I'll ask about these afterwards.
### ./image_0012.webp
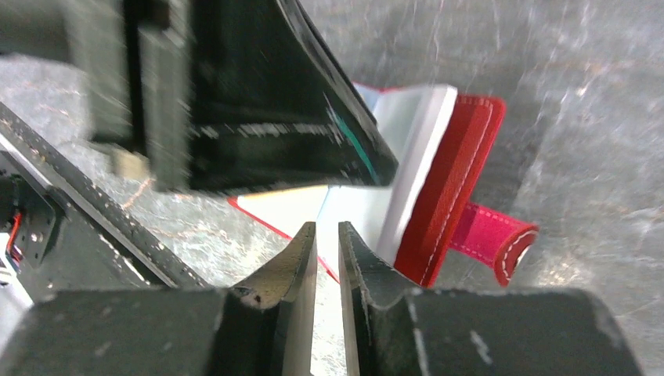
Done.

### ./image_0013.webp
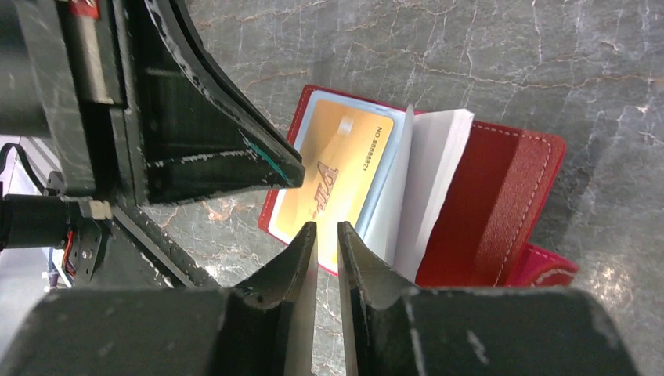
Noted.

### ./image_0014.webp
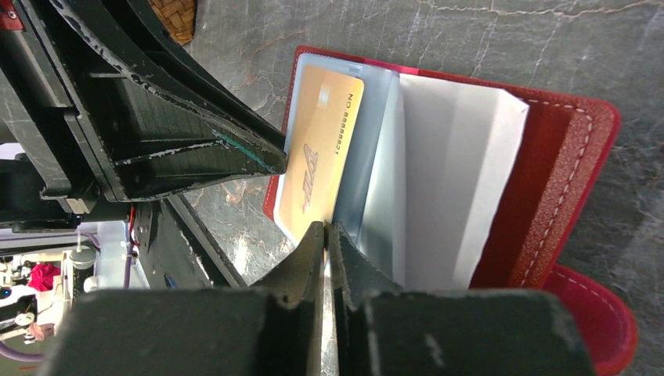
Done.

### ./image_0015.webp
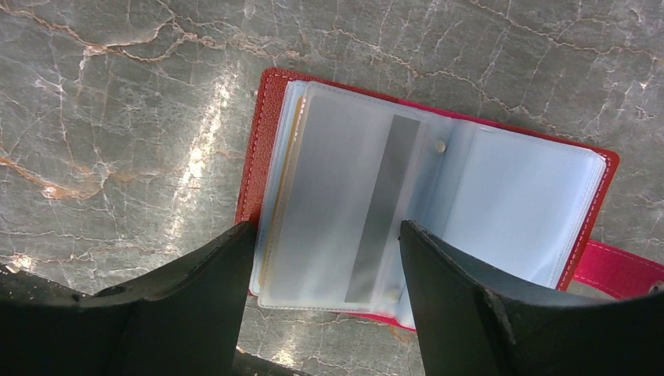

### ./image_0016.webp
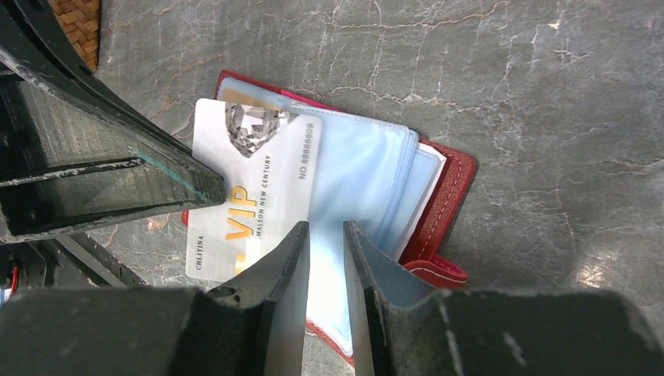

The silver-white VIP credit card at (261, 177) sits 15.3 cm from the camera.
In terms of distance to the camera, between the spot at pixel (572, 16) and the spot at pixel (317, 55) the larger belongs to the spot at pixel (317, 55).
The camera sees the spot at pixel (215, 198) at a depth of 14.6 cm.
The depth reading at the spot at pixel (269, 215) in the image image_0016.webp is 15.6 cm.
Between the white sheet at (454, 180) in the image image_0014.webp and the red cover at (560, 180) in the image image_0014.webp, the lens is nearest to the red cover.
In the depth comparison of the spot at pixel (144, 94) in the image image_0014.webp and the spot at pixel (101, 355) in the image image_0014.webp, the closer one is the spot at pixel (101, 355) in the image image_0014.webp.
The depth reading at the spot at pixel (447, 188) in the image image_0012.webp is 12.6 cm.
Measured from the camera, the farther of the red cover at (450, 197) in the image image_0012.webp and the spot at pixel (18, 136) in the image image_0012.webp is the spot at pixel (18, 136) in the image image_0012.webp.
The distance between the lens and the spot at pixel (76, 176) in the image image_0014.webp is 14.5 cm.
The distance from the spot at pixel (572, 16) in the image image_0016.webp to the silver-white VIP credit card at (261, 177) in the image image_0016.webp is 13.1 cm.
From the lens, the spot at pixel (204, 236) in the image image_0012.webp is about 25.3 cm away.
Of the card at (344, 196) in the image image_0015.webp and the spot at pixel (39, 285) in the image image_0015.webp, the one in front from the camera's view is the card at (344, 196) in the image image_0015.webp.
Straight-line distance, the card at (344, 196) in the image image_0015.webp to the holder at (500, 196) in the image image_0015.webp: 6.4 cm.
